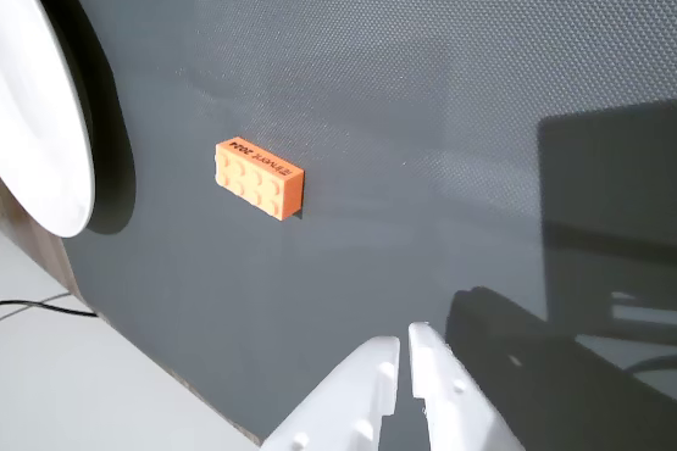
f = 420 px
### Is the lego block at pixel (259, 174) narrow enough to grasp if the fingers open to 0.008 m? Write 1 for yes and 0 for no.
0

### To get to the lego block at pixel (259, 174) in this view, which way must the plate at pixel (42, 110) slide, left or right?
right

### Which way, closer to the camera or farther from it, must the lego block at pixel (259, 174) be carried to arrive at the plate at pixel (42, 110)?
farther

